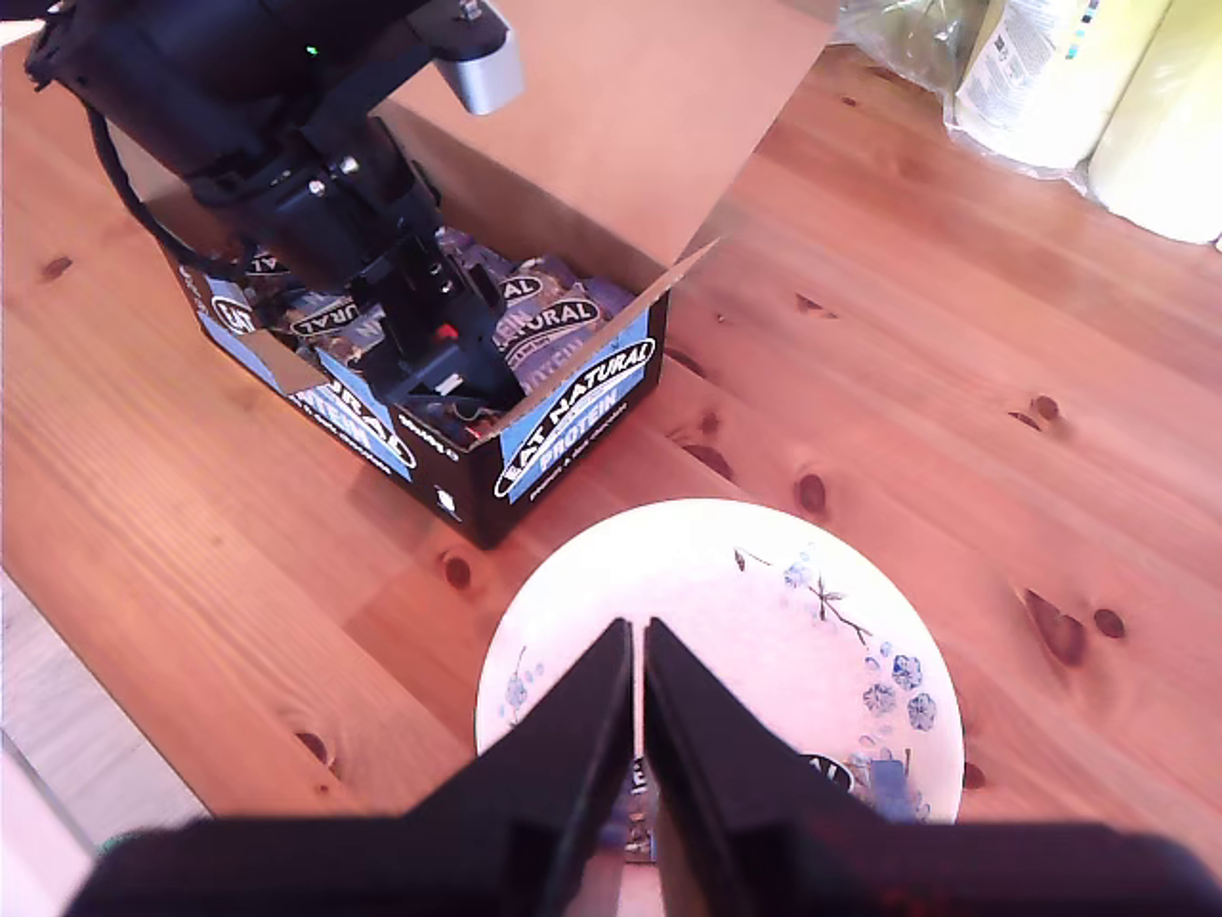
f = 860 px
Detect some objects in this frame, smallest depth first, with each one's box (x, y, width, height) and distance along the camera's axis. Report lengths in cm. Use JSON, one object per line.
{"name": "purple snack bar", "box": [869, 760, 46, 61], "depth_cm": 34.5}
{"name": "black cardboard box", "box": [172, 248, 534, 300], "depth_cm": 37.9}
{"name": "white floral plate", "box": [475, 501, 489, 320], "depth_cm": 39.6}
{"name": "purple snack bar", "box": [519, 254, 58, 34], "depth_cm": 45.9}
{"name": "paper towel roll", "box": [1088, 0, 134, 243], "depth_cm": 54.4}
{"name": "paper towel roll", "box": [955, 0, 215, 170], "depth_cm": 54.6}

